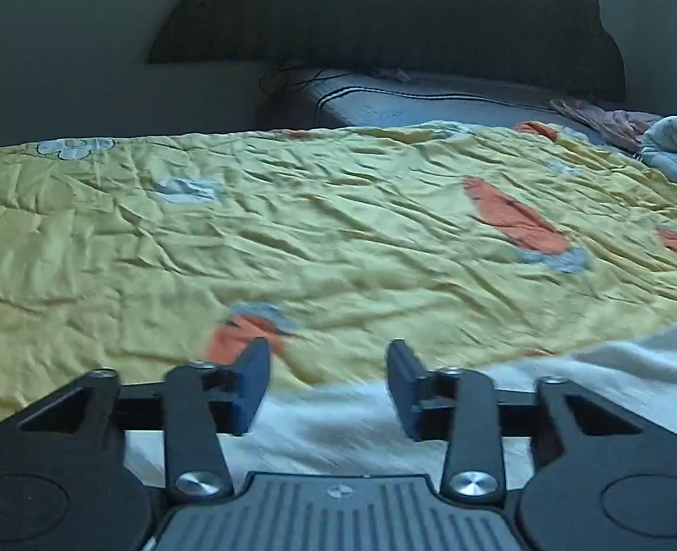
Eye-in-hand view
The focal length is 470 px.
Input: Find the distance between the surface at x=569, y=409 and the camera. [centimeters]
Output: Looks like 8.7 cm.
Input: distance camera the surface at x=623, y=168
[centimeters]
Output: 71.4 cm.
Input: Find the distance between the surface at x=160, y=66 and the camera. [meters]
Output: 1.126 m or so.
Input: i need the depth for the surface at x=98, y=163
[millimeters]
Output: It's roughly 469 mm from the lens.
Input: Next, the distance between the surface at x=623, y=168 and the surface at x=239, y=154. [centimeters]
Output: It comes to 65.8 cm.
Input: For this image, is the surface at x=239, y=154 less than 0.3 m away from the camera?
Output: Nope
